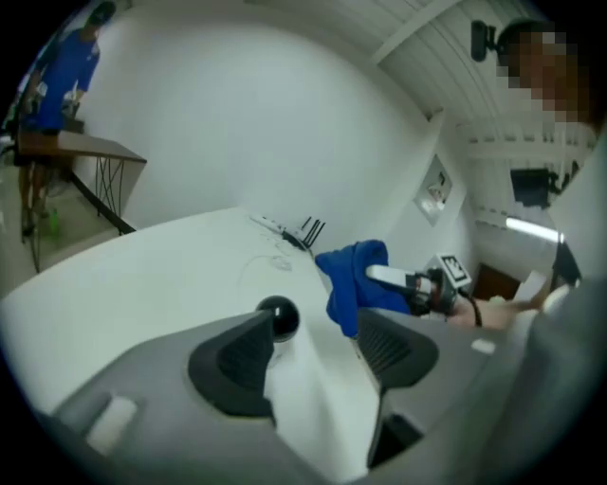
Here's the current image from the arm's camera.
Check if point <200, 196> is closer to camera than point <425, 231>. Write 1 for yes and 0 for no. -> 1
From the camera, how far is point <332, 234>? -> about 116.4 centimeters
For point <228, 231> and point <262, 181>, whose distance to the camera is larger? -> point <262, 181>
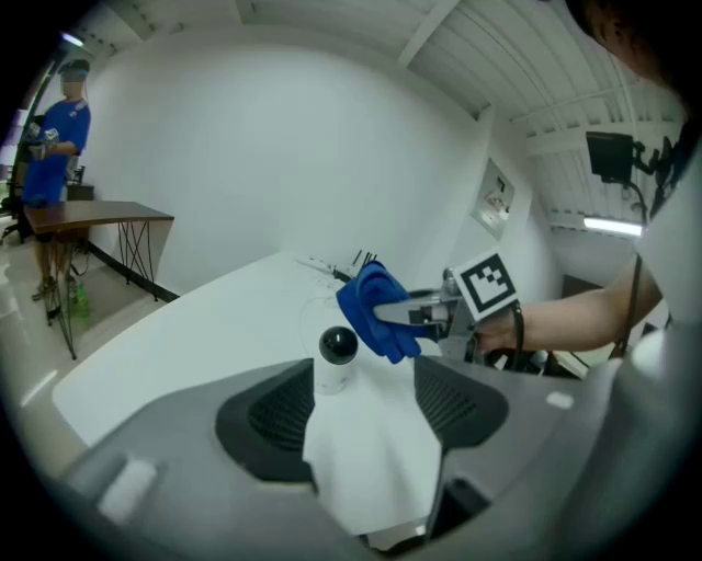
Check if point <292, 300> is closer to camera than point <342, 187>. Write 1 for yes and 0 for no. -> 1
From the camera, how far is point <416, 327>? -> about 22.8 centimeters
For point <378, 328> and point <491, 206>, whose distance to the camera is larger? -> point <491, 206>
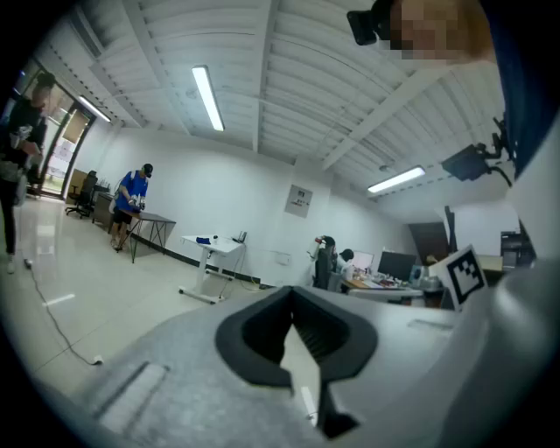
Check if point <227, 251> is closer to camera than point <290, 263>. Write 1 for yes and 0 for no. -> 1
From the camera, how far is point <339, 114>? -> about 140.9 centimeters
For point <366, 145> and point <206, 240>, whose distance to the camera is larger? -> point <366, 145>
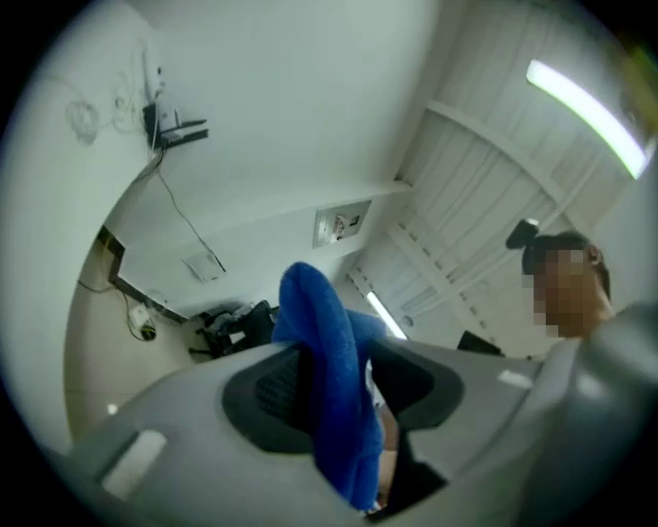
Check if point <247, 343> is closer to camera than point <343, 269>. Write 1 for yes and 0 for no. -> 1
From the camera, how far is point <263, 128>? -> about 63.3 centimeters
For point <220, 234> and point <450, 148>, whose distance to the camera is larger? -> point <450, 148>
